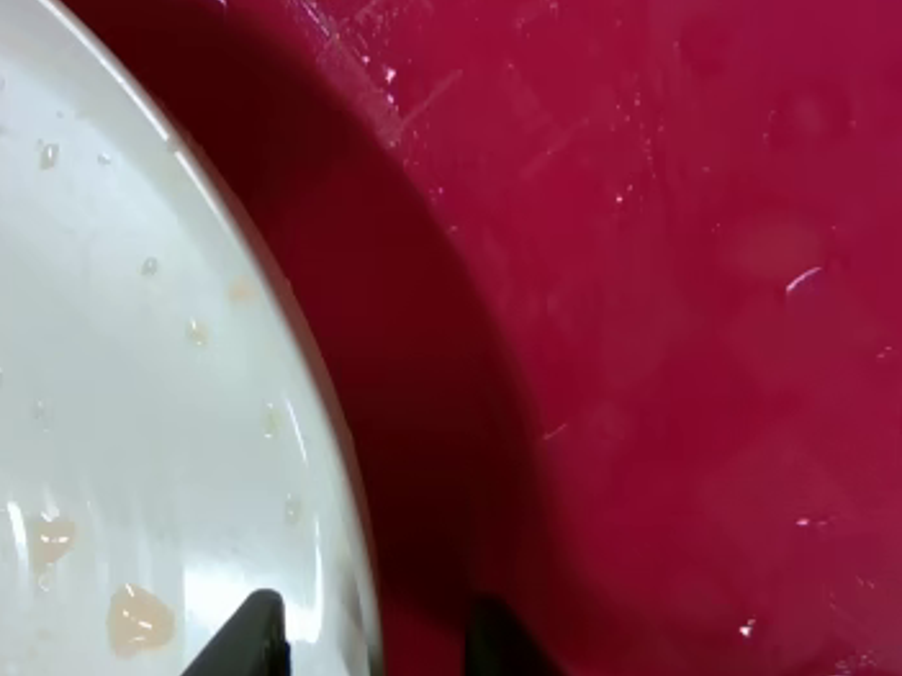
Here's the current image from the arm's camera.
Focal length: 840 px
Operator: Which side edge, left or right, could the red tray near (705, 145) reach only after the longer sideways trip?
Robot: left
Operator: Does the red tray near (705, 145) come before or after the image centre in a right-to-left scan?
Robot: before
